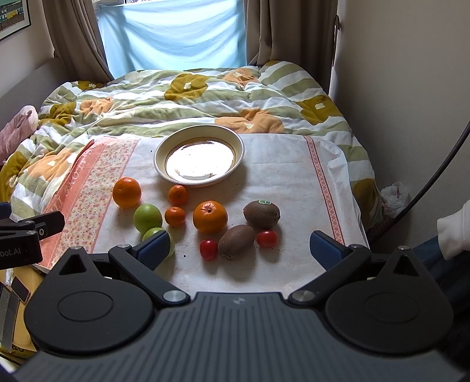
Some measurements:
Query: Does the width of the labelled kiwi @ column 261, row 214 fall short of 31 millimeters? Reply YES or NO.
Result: NO
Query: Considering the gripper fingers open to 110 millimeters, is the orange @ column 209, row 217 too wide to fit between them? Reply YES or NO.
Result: NO
